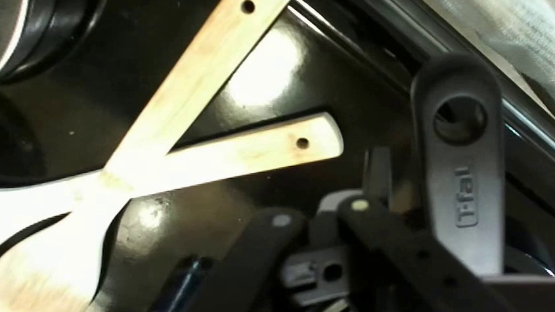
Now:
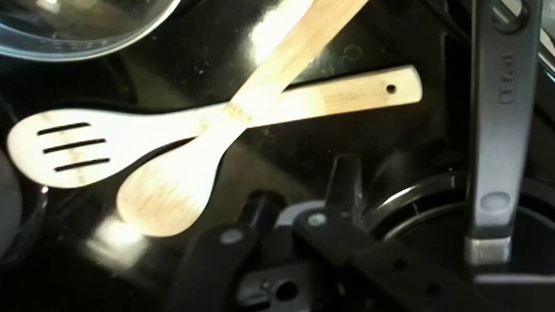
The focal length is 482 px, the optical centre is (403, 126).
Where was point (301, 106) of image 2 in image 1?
[193, 169]
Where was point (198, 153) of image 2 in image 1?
[75, 231]
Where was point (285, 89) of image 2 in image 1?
[170, 149]
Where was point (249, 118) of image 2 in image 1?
[131, 187]
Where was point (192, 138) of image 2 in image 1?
[66, 214]
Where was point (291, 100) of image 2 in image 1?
[180, 162]
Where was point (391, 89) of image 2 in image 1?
[303, 142]
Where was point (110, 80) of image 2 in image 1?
out of view
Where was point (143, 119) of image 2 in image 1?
[2, 193]
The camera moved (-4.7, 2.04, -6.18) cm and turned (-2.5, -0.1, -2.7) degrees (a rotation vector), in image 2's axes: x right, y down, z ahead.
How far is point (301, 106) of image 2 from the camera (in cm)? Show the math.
Match in image 1: (193, 169)
Lens distortion: small
With the camera's turn undone = (193, 169) rotated by (2.5, 0.1, 2.7) degrees = (193, 138)
Shift in x = 193 - 301 = -108 px
Pixels from centre = 193 - 403 = -210 px
Depth = (focal length × move right - pixels from centre × move ahead) / shift = (482 × (-4.7) - (-210) × (-6.18)) / (-108) = (-2265.4 - 1297.8) / (-108) = -3563.2 / (-108) = 33.0 cm
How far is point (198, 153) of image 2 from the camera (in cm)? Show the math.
Match in image 1: (75, 231)
Lens distortion: small
With the camera's turn undone = (75, 231) rotated by (2.5, 0.1, 2.7) degrees = (75, 194)
Shift in x = 75 - 198 = -123 px
Pixels from centre = 75 - 403 = -328 px
Depth = (focal length × move right - pixels from centre × move ahead) / shift = (482 × (-4.7) - (-328) × (-6.18)) / (-123) = (-2265.4 - 2027.04) / (-123) = -4292.44 / (-123) = 34.9 cm
